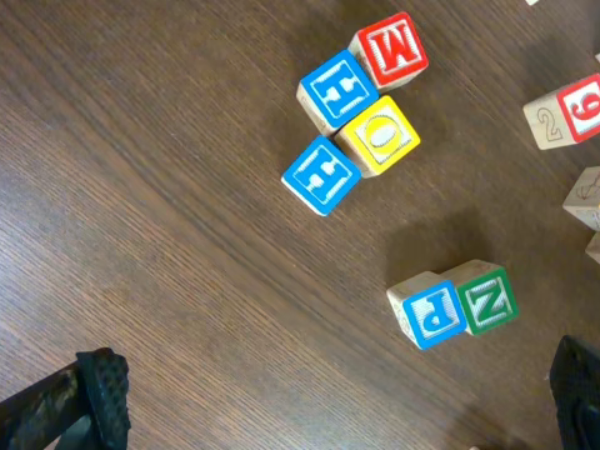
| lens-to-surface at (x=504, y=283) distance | 21.4 centimetres |
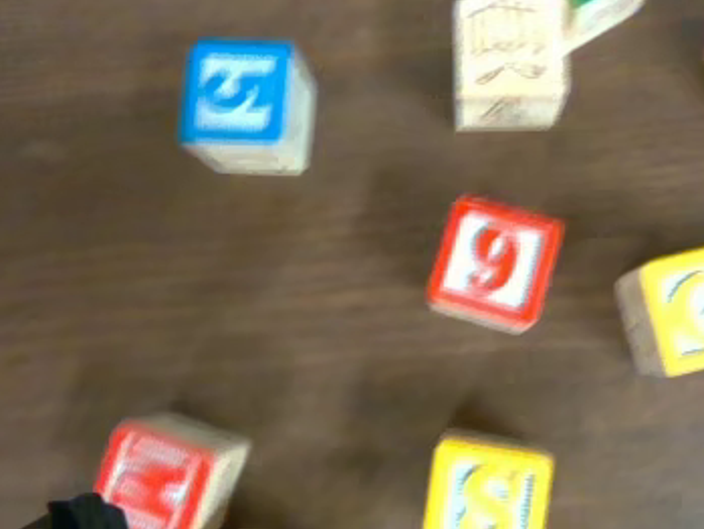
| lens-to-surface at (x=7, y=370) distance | 23.2 centimetres |
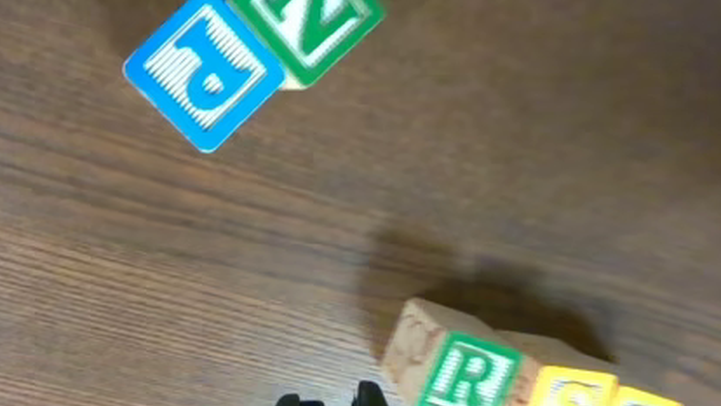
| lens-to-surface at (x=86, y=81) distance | 15.7 centimetres |
